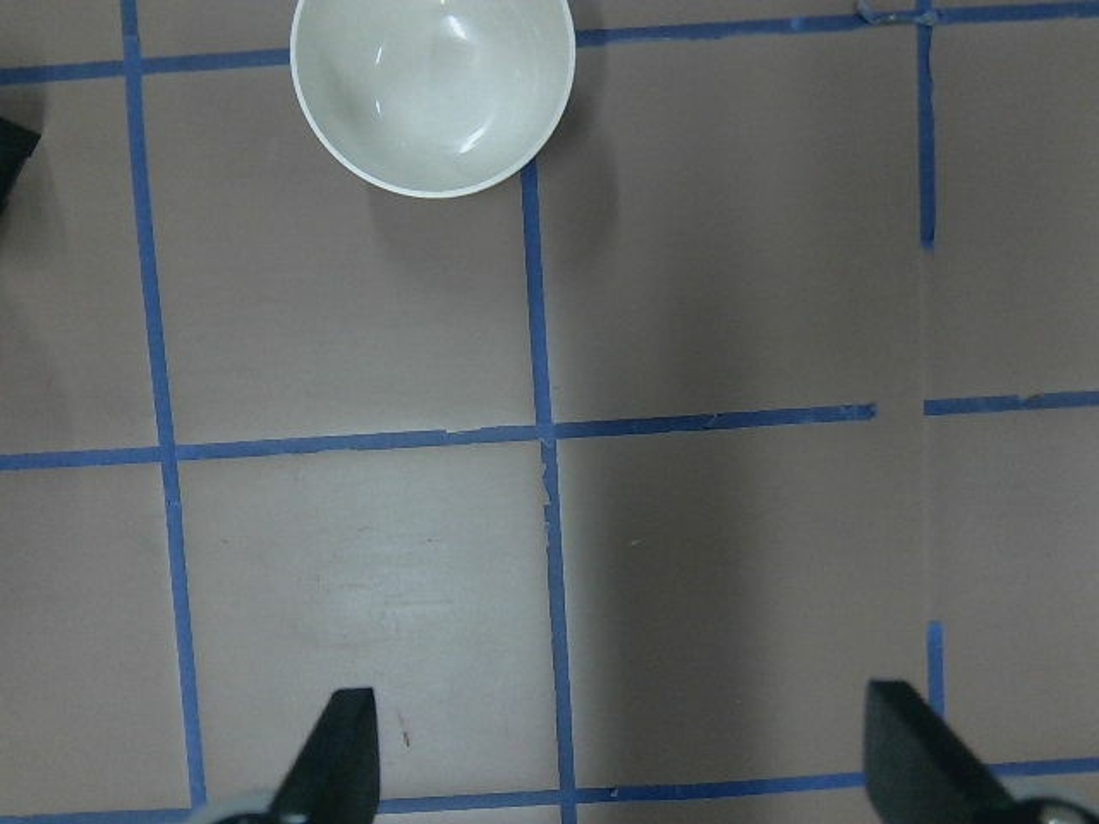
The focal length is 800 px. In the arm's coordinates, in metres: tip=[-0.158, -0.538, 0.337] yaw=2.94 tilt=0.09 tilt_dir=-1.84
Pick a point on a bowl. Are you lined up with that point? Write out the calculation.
Bowl: at (433, 95)
Spot straight below the gripper: (576, 491)
Error right in the picture ≈ -0.080 m
Error up in the picture ≈ 0.243 m
Picture right, in the arm's axes = (cos(yaw), sin(yaw)) = (cos(2.94), sin(2.94)) = (-0.980, 0.200)
Picture up, in the arm's axes = (-sin(yaw), cos(yaw)) = (-0.200, -0.980)
Move = error right × picture right + error up × picture up = -0.080 × (-0.980, 0.200) + 0.243 × (-0.200, -0.980) = (0.030, -0.254) m
Target = tip + move = (-0.158, -0.538) + (0.030, -0.254) = (-0.128, -0.792) m
Distance to move = √(0.030² + (-0.254)²) = 0.256 m
Lined up (within 0.02 m)? 0.256 ≥ 0.02, so no
